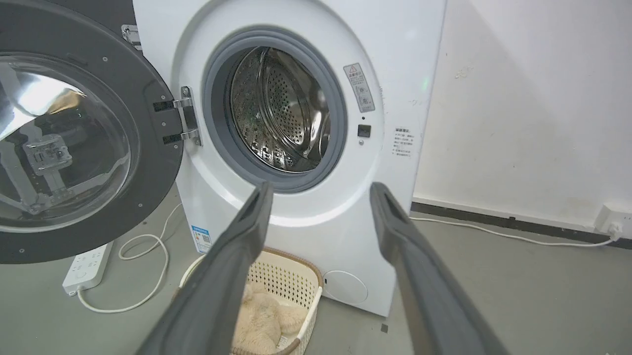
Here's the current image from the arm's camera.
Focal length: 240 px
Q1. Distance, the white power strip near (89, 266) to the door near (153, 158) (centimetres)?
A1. about 53.7 cm

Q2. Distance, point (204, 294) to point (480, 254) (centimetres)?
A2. about 96.8 cm

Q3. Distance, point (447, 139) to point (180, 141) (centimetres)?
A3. about 83.8 cm

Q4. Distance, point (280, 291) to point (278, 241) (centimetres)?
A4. about 14.7 cm

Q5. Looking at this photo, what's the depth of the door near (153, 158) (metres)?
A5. about 0.524 m

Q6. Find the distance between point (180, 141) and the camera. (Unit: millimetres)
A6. about 559 mm

